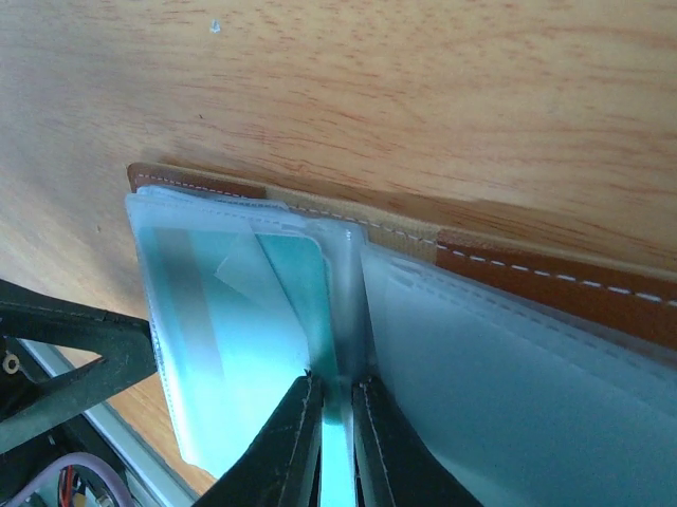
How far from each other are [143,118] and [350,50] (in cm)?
7.7

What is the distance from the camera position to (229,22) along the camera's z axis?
88 mm

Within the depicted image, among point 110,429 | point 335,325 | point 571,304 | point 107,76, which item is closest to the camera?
point 571,304

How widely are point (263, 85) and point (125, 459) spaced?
0.863ft

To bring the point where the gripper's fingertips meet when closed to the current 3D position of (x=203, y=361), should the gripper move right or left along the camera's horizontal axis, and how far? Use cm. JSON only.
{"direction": "left", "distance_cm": 3.6}

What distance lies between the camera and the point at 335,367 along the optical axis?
87 mm

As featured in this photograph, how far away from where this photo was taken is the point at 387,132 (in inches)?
2.87

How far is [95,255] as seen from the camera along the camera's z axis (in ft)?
0.589

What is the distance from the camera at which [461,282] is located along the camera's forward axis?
0.069 m

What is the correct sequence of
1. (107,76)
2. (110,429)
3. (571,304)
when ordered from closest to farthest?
1. (571,304)
2. (107,76)
3. (110,429)

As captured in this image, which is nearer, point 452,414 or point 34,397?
point 452,414

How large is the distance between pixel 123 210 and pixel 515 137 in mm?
135

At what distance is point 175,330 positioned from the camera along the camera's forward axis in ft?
0.375

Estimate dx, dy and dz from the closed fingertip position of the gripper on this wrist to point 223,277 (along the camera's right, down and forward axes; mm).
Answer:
(-26, -28, 1)

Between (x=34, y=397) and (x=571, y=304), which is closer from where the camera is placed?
(x=571, y=304)

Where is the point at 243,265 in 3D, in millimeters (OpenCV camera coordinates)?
(-20, 3, 92)

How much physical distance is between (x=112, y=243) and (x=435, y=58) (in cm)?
14.6

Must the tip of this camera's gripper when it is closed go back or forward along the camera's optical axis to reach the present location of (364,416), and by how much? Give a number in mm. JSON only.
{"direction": "back", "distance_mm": 21}

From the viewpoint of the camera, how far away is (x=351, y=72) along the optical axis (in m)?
0.073

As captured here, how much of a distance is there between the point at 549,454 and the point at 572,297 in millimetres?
25

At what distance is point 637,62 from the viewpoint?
0.049 meters

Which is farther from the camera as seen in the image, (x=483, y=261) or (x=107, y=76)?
(x=107, y=76)

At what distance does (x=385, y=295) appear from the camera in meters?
0.075

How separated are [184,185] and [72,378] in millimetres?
71

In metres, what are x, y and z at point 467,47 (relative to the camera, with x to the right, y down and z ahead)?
(0.019, -0.030, 0.060)

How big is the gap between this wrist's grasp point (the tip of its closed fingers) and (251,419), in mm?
30

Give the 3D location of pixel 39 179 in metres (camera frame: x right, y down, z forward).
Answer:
(-0.139, -0.034, 0.193)
